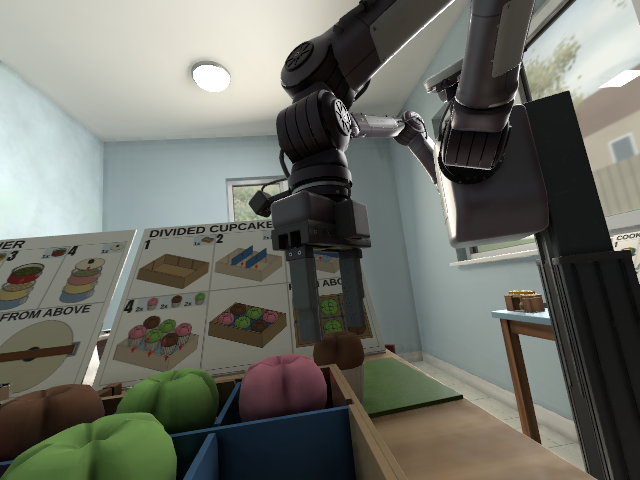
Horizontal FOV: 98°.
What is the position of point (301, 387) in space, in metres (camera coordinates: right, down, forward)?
(-0.009, 0.075, 0.143)

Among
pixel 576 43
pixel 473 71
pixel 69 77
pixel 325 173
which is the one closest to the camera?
pixel 325 173

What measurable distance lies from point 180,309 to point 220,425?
1.243 feet

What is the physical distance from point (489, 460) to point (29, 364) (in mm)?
568

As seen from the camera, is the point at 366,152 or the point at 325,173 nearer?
the point at 325,173

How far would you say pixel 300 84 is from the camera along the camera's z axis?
309 millimetres

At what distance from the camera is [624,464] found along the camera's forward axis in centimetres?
51.5

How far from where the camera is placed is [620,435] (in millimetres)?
517

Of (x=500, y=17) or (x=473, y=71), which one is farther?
(x=473, y=71)

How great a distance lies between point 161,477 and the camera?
9.0 centimetres

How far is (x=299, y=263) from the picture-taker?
25.1cm

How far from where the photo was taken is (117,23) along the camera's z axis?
5.879 ft

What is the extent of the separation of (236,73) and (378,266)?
230.4cm

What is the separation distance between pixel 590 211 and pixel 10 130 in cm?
318.0

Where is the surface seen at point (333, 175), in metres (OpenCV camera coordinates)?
(0.013, -0.063, 0.272)

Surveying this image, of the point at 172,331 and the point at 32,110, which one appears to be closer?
the point at 172,331

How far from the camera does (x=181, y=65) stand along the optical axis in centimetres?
216.5

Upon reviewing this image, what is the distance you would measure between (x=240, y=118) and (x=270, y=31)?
3.512 feet

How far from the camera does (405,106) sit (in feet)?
9.619

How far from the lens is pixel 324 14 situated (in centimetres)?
188.1

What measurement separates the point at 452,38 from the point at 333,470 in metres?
2.729

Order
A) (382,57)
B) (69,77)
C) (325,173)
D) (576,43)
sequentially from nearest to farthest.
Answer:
(325,173) < (382,57) < (69,77) < (576,43)

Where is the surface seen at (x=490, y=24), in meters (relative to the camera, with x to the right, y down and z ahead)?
(0.224, -0.284, 0.368)
